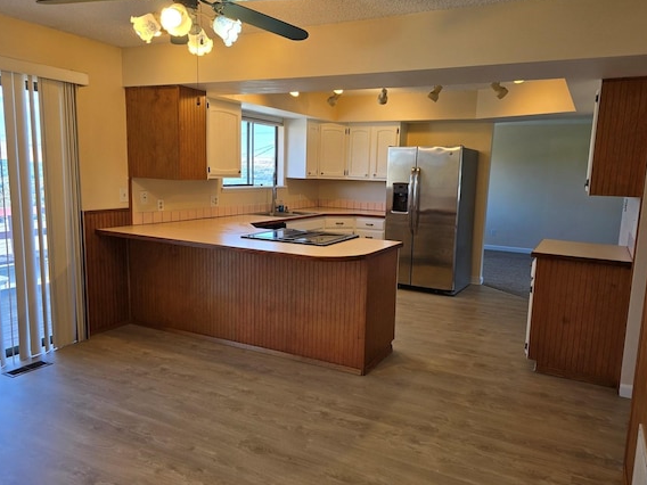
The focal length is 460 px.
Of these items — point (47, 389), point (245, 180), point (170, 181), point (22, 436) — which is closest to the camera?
point (22, 436)

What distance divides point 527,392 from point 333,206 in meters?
4.25

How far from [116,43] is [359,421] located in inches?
134

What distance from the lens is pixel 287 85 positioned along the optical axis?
11.5 ft

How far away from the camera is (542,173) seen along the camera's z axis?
799 cm

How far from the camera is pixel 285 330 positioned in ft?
11.7

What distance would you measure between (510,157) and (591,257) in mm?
5663

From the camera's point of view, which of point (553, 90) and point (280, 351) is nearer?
point (280, 351)

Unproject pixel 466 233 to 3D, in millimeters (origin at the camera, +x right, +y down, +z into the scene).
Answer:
(1767, -104, 5662)

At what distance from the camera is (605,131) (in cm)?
290

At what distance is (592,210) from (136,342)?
7251 millimetres

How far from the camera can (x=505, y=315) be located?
4.67 meters

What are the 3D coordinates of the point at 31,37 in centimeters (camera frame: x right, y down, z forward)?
(-201, -142, 328)

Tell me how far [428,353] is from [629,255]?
160 centimetres

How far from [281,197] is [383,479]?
4.47 metres

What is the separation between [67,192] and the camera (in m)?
3.59

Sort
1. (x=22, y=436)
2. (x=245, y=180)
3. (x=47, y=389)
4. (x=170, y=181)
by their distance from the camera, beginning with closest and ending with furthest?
(x=22, y=436), (x=47, y=389), (x=170, y=181), (x=245, y=180)

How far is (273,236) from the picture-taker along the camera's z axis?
371 centimetres

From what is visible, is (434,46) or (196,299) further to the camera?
(196,299)

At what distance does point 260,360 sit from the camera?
3495 millimetres

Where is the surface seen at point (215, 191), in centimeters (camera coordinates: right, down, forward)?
(-116, -54, 503)

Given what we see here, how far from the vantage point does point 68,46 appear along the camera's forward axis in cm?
351

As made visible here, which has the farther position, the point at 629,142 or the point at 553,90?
the point at 553,90
